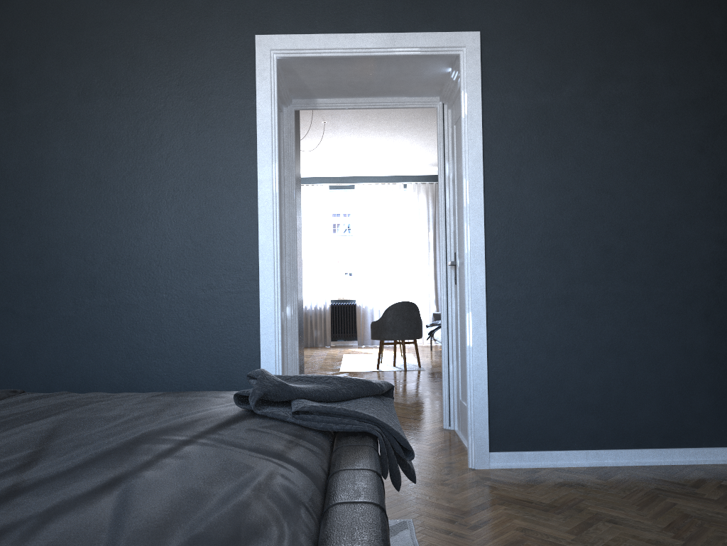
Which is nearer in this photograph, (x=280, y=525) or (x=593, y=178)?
(x=280, y=525)

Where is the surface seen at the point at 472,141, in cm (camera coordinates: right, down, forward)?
(57, -74, 328)

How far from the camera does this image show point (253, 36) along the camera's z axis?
3.31m

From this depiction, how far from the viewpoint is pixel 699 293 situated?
331cm

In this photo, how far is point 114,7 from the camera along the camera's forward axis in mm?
3308

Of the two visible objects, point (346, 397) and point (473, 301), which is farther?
point (473, 301)

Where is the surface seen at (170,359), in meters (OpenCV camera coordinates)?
(-1.01, 0.40, 3.28)

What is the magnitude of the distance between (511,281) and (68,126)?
8.07 feet

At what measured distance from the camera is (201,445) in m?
1.31

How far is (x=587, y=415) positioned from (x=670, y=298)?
0.76m

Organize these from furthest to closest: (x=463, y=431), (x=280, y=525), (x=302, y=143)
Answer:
(x=302, y=143), (x=463, y=431), (x=280, y=525)

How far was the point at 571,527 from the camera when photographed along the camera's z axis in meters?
2.45

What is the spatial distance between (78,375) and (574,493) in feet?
8.28

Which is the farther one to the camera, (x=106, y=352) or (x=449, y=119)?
(x=449, y=119)

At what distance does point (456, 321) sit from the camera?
13.4 ft

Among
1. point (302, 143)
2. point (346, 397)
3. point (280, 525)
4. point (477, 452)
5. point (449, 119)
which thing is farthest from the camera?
point (302, 143)

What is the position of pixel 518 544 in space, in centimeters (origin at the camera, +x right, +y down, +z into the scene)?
(56, 95, 229)

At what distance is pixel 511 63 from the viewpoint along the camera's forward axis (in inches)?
131

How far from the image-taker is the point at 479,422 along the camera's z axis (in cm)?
326

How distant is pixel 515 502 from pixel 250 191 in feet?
6.51

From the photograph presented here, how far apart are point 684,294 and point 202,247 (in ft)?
8.34

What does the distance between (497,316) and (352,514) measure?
7.82 feet

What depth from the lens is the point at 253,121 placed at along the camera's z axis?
3.31m
